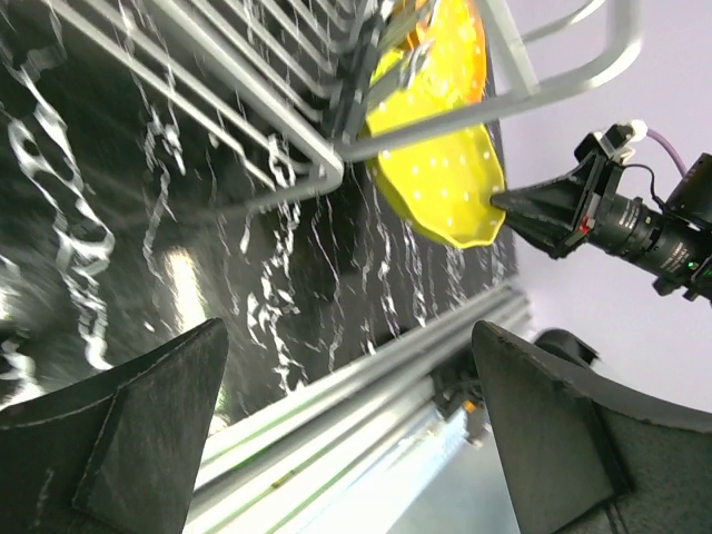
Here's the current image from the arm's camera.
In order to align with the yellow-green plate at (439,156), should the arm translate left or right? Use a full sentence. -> To reach the yellow-green plate at (439,156), the hand has to go right.
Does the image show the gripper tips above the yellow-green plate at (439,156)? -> No.
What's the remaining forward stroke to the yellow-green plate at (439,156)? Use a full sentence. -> Moving straight along its axis, the tool tip reaches the level of the yellow-green plate at (439,156) after 26.8 cm.
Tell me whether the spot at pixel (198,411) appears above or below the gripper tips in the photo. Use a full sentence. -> In the photo, the spot at pixel (198,411) is below the gripper tips.
